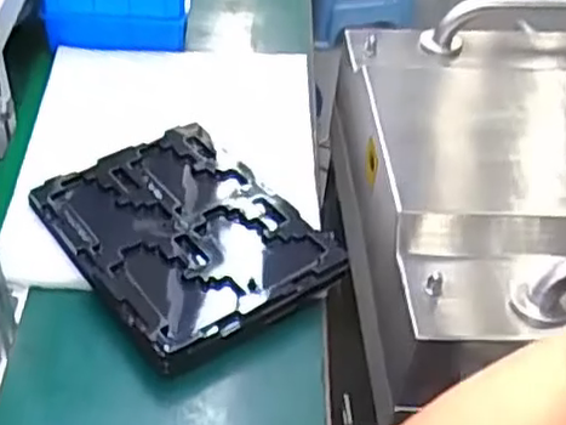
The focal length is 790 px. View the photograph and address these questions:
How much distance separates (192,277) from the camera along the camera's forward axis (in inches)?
29.70

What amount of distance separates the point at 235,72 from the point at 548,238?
0.513 m

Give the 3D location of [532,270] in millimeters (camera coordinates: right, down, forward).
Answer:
(226, 54, 757)

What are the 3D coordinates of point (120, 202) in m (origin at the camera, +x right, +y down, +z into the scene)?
(-0.171, -0.011, 0.817)

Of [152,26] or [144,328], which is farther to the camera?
[152,26]

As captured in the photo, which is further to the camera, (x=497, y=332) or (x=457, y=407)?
(x=497, y=332)

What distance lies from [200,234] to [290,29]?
48.5cm

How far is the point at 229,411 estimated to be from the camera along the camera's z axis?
0.702m

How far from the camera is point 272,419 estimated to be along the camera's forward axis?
0.721 m

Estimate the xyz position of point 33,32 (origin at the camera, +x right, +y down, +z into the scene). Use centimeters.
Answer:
(-33.4, -24.1, 103.6)

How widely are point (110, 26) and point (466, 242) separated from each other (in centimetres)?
55.3

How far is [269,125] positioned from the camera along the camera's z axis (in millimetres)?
1137

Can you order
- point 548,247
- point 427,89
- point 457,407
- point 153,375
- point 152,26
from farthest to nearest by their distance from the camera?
point 152,26, point 427,89, point 548,247, point 153,375, point 457,407

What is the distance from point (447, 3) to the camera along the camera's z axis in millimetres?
2182

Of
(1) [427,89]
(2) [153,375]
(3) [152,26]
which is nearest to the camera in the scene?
(2) [153,375]

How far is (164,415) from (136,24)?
563mm

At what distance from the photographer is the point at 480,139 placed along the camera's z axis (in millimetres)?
855

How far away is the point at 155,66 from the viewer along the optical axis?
43.01 inches

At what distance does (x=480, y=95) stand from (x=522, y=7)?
0.149 metres

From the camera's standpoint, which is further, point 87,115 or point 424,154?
point 87,115

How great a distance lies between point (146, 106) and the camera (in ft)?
3.731

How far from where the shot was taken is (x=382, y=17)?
2602 millimetres

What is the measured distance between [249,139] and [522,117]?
409 millimetres
